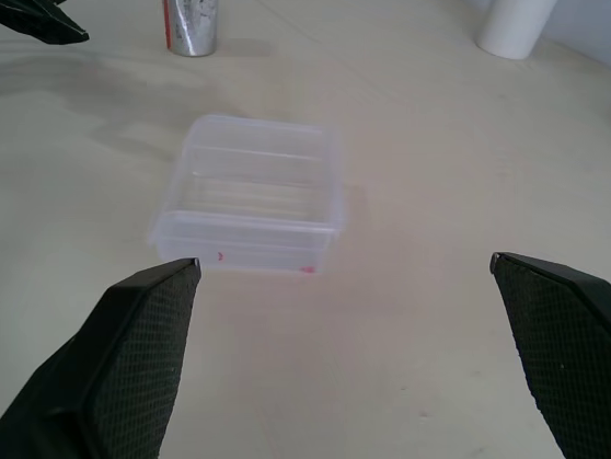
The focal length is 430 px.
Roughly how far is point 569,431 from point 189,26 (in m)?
0.468

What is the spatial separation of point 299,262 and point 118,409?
201 mm

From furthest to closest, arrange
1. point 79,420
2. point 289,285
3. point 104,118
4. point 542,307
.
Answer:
1. point 104,118
2. point 289,285
3. point 542,307
4. point 79,420

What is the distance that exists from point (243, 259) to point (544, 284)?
0.646ft

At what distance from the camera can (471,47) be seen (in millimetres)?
614

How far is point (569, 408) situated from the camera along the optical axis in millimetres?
72

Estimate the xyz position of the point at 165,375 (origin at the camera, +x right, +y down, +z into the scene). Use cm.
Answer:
(-2.6, 2.7, 8.0)

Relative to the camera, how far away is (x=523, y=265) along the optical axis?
89mm

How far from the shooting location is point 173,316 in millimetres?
86

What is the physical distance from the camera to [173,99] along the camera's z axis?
0.398 metres

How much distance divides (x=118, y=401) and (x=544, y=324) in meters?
0.075

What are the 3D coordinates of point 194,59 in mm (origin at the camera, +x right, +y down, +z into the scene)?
(-119, -182, 462)

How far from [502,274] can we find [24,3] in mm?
300

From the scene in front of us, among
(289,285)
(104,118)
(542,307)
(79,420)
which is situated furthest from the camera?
(104,118)

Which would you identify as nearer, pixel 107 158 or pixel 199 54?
pixel 107 158

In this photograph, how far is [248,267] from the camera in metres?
0.262

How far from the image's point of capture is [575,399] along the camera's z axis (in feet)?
0.231

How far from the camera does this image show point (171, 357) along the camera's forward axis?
0.084m

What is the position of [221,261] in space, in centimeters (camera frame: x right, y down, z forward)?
(-5.0, 1.9, 25.9)

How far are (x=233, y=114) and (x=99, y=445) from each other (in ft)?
1.195

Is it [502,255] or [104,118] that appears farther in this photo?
[104,118]

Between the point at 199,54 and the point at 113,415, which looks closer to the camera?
the point at 113,415

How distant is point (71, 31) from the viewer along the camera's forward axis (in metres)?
0.268
